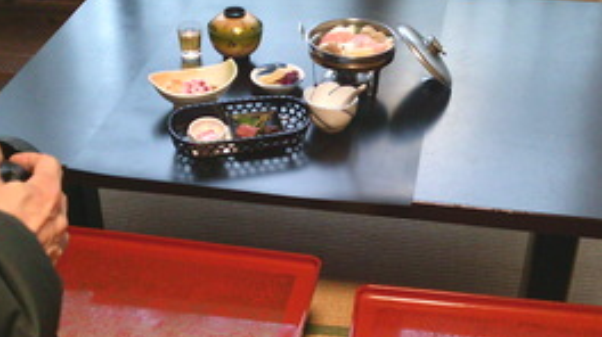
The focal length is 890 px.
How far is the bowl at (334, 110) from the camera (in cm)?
165.4
